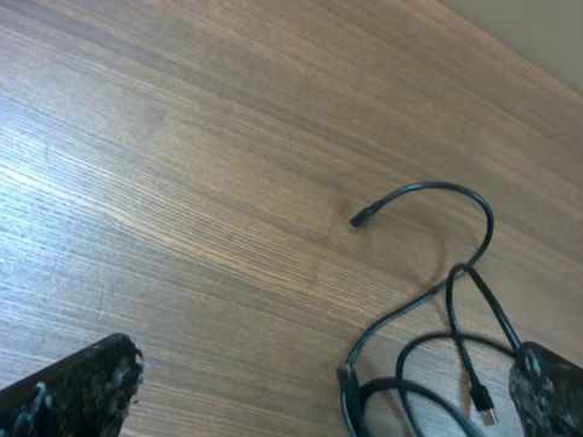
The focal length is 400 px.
<question>how far ahead of the gripper tips is the small plug at (480, 395) along its axis</question>
<answer>6.9 in</answer>
<question>To center the small plug at (480, 395) on the gripper's axis, what sideways and vertical motion is required?</question>
<answer>right 5.4 in / down 8.8 in</answer>
